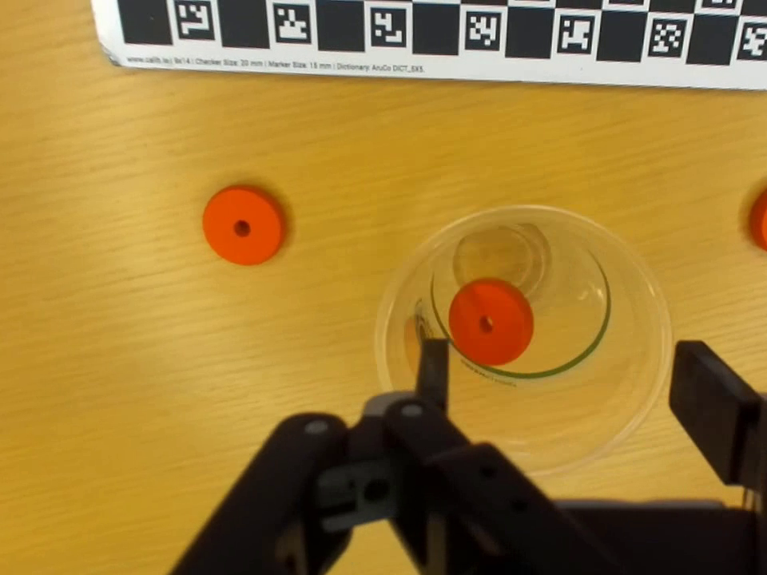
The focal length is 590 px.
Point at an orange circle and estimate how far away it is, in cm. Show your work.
Location: (242, 218)
Endpoints: (203, 225), (285, 225)
Size in the image = 285 - 203 = 82 px
Real size ≈ 3.7 cm
Distance = focal length * real size / size in the image = 590 * 3.7 / 82 = 26.6 cm
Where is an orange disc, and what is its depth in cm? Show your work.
Location: (490, 322)
Endpoints: (490, 279), (490, 365)
Size in the image = 365 - 279 = 86 px
Real size ≈ 4.0 cm
Distance = focal length * real size / size in the image = 590 * 4.0 / 86 = 27.4 cm
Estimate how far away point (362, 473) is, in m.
0.113
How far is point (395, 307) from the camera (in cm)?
29.6
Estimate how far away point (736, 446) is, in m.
0.132
